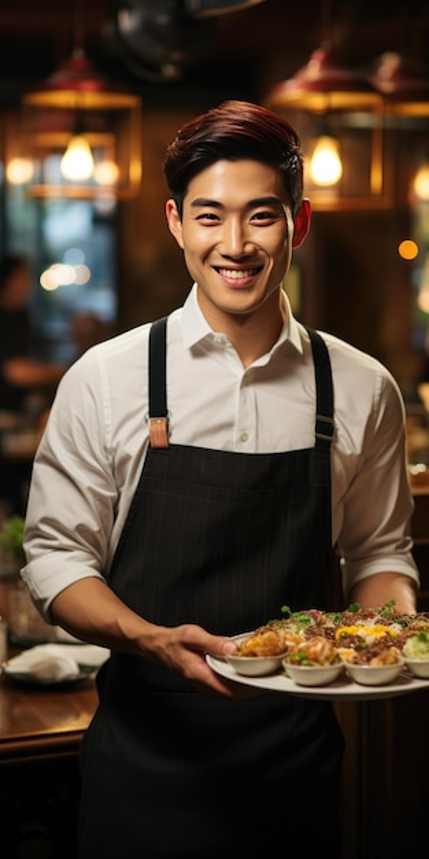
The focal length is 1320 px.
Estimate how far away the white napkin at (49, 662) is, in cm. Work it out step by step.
Edge pixels: (3, 665), (107, 659)
True size ~ 24.0 cm
Size in pixels = sqrt((107 - 3)**2 + (665 - 659)**2) = 104 px
Depth = focal length * true size / size in pixels = 1320 * 24.0 / 104 = 304.6 cm
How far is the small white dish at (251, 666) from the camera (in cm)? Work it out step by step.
Edge pixels: (226, 663), (282, 663)
True size ~ 8.3 cm
Size in pixels = 282 - 226 = 56 px
Depth = focal length * true size / size in pixels = 1320 * 8.3 / 56 = 195.6 cm
